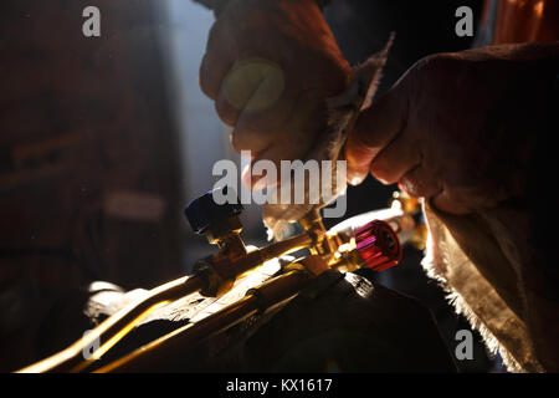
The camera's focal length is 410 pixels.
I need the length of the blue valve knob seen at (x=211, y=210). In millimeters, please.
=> 29 mm.
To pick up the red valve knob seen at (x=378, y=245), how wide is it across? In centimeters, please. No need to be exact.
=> 3 cm.
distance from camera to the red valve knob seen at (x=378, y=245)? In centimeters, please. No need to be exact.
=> 24 cm.
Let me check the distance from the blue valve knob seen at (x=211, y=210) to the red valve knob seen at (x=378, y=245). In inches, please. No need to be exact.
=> 4 in.
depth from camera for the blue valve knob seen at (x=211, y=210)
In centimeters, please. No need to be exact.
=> 22 cm.
